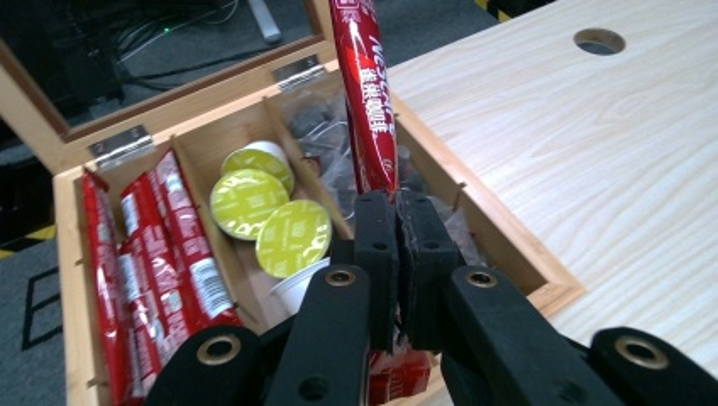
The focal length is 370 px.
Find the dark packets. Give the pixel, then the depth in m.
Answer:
(325, 127), 0.264 m

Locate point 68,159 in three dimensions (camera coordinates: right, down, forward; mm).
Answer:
(-197, -30, 247)

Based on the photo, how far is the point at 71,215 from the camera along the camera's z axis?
224 millimetres

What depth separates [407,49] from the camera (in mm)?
1438

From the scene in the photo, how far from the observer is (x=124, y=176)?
0.838 feet

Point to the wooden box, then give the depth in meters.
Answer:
[525,279], 0.189 meters

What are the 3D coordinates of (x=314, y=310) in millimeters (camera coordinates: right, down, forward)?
(-8, 19, 64)

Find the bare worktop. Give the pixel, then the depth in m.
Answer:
[593, 170], 0.298 m

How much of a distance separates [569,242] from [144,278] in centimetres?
27.9

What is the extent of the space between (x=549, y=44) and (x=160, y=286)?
0.430m

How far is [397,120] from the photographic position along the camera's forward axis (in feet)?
0.803

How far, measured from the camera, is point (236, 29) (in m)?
1.643

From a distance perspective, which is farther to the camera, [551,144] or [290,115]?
[551,144]

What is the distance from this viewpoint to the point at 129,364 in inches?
7.18

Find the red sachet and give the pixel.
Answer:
(364, 93)

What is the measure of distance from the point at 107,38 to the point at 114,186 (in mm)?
1772

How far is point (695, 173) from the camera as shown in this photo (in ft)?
0.945

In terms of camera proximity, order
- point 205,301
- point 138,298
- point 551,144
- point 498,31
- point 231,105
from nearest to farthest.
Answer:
point 205,301 → point 138,298 → point 231,105 → point 551,144 → point 498,31

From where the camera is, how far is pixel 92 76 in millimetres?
1390

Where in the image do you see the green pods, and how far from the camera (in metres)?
[292,239], 0.233 metres

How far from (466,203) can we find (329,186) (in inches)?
3.21

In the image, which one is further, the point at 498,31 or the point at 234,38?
the point at 234,38
